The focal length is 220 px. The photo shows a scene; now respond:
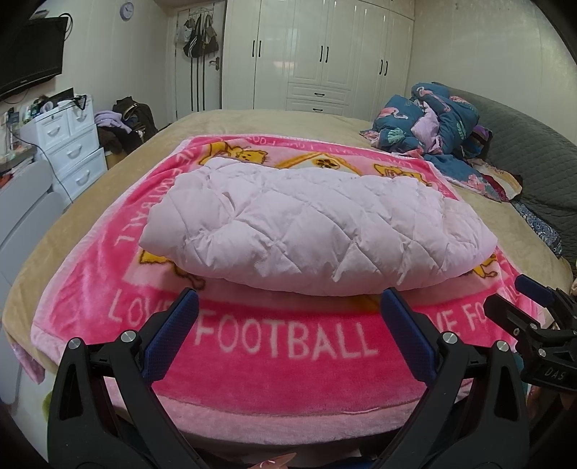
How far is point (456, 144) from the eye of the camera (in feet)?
3.019

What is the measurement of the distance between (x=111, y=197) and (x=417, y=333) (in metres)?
0.676

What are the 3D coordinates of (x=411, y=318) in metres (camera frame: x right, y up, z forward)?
(0.054, -0.039, 0.080)

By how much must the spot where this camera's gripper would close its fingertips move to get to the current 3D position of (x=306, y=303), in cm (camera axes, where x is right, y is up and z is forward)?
(2.5, -6.7, 16.2)

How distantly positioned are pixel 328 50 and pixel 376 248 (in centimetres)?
282.2

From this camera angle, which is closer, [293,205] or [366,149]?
[293,205]

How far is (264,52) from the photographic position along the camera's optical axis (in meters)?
1.998

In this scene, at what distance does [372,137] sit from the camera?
1.141 meters

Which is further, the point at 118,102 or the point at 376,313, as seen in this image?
the point at 118,102

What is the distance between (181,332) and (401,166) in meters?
0.951

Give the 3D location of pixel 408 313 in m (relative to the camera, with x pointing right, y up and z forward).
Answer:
(0.054, -0.038, 0.084)

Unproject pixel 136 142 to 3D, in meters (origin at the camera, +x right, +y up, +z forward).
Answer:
(-1.258, 0.725, 1.431)

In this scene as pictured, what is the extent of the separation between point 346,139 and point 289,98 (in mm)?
1769

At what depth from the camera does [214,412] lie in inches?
6.67

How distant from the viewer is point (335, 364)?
8.89 inches

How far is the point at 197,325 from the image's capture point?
0.246 meters

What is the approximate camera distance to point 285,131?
107.1 cm

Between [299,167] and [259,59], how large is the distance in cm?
232.2

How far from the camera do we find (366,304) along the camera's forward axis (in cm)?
29.7

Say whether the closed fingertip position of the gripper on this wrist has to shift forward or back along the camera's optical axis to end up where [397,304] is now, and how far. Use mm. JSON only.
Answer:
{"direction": "back", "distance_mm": 38}

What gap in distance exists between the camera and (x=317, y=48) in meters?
2.000

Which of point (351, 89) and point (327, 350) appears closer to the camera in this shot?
point (327, 350)

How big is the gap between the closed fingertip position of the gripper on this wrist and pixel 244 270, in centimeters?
12.3

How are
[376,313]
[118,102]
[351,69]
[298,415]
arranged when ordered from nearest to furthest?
1. [298,415]
2. [376,313]
3. [118,102]
4. [351,69]

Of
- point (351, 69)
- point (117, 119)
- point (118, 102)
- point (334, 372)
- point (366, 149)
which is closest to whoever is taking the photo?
point (334, 372)

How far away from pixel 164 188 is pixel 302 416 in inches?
21.82

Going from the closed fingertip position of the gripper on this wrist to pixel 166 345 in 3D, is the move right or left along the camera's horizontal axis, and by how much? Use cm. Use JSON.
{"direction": "left", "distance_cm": 5.0}
